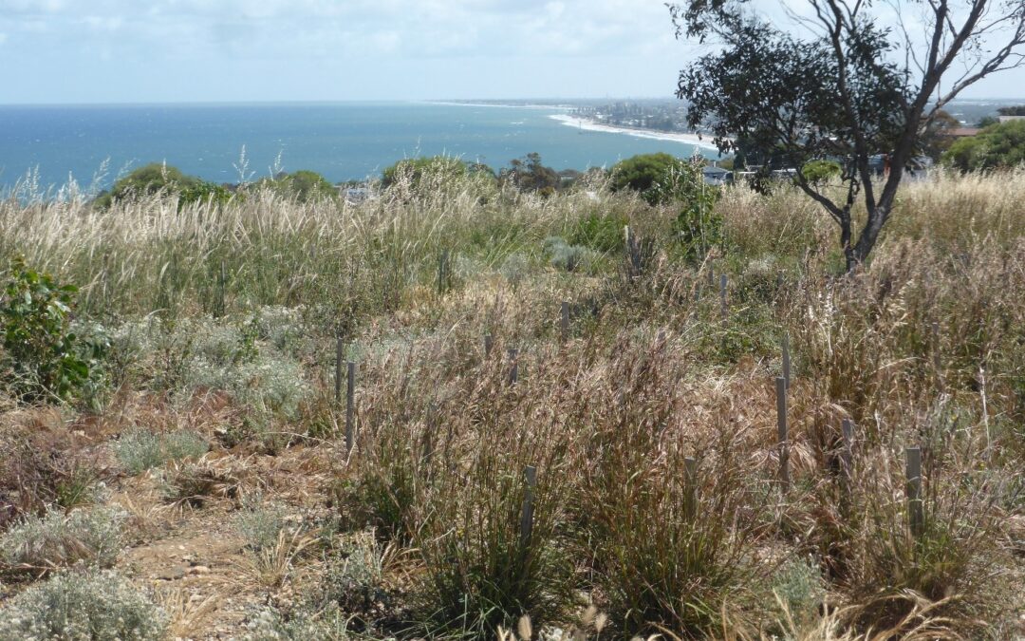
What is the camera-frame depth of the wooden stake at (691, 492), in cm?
300.2
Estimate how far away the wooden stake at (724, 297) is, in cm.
646.1
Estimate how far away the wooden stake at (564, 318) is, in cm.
527.3
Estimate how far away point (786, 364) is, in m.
4.29
